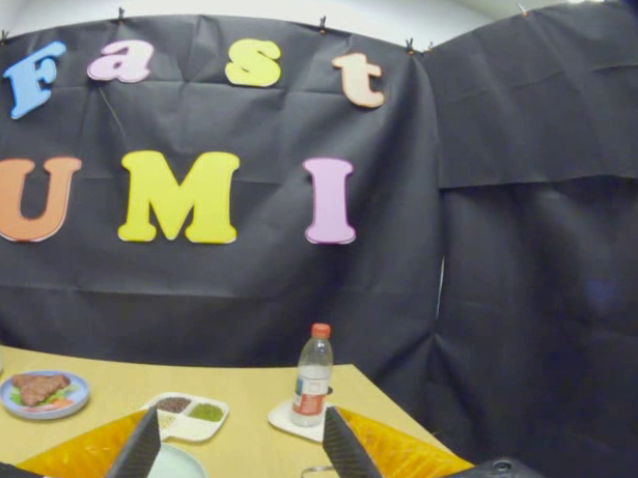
[INFO] the bottle at (314, 376) observed depth: 53 centimeters
[INFO] the surface at (170, 293) compared to the white divided dish at (192, 414), nearer: The white divided dish at (192, 414)
[INFO] the surface at (443, 300)/the surface at (135, 271) farther from lens: The surface at (443, 300)
